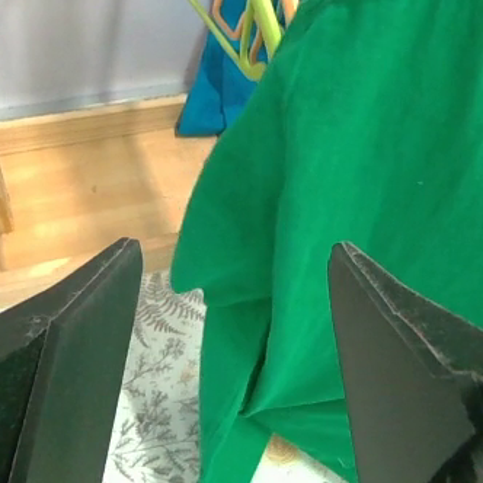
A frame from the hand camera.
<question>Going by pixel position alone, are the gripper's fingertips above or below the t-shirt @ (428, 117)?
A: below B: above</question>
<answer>A</answer>
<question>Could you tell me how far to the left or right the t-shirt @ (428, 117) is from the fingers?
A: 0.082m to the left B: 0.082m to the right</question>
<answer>B</answer>
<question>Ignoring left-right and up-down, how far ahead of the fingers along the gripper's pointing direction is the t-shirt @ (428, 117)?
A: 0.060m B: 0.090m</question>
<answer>B</answer>
